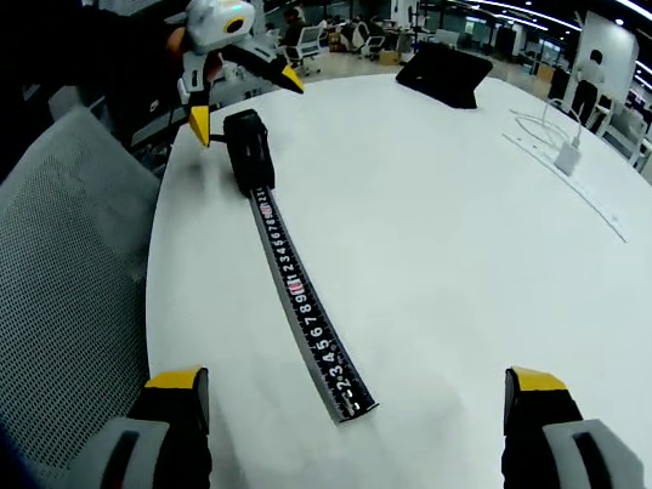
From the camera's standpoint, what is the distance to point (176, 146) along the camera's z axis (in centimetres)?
44.0

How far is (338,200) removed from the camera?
0.883ft

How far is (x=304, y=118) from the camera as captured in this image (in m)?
0.428

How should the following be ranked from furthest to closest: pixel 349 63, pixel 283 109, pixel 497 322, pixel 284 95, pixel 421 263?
pixel 349 63 > pixel 284 95 > pixel 283 109 > pixel 421 263 > pixel 497 322

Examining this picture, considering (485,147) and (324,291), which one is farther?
(485,147)

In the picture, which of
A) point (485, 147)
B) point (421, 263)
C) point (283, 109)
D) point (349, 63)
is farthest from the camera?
point (349, 63)

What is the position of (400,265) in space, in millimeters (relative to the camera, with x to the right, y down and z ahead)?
(62, 17, 210)

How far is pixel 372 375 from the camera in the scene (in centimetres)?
15.5

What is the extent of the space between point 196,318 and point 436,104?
0.564 m

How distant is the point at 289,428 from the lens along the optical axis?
0.444 ft

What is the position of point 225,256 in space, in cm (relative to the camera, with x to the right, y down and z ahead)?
(-9.7, 1.1, 23.4)

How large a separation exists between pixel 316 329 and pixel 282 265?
0.063m

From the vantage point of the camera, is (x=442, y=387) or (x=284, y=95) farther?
(x=284, y=95)

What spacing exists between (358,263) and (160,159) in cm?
163.1

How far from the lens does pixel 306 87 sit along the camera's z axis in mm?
578

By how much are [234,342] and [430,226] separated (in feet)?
0.667

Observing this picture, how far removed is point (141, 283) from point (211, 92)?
39.50 inches

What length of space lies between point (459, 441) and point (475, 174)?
0.304m

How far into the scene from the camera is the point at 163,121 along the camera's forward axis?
2.881ft

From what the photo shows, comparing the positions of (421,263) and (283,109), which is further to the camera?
(283,109)

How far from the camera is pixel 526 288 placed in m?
0.179

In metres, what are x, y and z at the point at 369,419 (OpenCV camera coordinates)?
(0.026, 0.112, 0.135)

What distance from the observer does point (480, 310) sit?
0.174m
